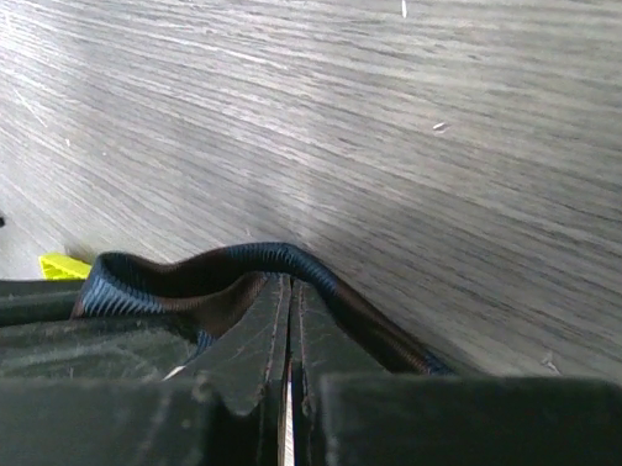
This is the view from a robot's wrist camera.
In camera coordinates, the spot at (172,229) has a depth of 20.4cm.
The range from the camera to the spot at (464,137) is 10.8cm.
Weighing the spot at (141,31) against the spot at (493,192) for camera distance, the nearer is the spot at (493,192).
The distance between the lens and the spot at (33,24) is 23.3cm.
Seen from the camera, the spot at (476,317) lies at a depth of 12.0cm.
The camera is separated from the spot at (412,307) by 13.2cm.
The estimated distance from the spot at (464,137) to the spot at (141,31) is 12.1cm.
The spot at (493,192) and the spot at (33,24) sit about 22.0cm from each other.
